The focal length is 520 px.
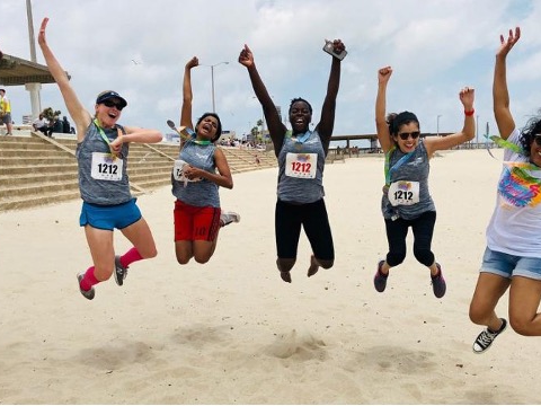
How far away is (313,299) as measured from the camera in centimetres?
644

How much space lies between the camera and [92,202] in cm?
456

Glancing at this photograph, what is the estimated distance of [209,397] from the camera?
3.96 metres

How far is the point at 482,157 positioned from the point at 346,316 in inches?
1948

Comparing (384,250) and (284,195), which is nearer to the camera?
(284,195)

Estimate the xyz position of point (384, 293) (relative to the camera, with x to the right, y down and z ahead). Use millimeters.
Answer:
(1449, 1150, 6602)

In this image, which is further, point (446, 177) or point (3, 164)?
point (446, 177)

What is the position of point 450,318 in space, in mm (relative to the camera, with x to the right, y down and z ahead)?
(1951, 1254, 5662)

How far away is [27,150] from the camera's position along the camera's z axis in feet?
59.3

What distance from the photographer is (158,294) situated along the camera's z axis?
21.9ft

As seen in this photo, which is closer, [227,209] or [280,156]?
[280,156]

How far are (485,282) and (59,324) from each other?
14.1 feet

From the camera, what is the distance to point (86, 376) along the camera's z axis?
433 centimetres

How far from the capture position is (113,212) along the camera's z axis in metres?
4.66

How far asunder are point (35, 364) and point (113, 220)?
1.43 m

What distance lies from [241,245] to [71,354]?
512 cm

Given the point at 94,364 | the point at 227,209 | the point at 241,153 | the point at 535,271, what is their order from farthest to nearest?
the point at 241,153
the point at 227,209
the point at 94,364
the point at 535,271

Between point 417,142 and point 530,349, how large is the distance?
2.18 m

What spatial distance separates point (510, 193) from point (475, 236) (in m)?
7.00

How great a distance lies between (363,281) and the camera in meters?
7.20

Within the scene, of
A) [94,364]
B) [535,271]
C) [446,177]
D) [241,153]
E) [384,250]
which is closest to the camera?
[535,271]

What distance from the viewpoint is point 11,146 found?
58.5ft

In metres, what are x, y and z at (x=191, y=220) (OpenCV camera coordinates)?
(-0.85, 0.19, 5.51)
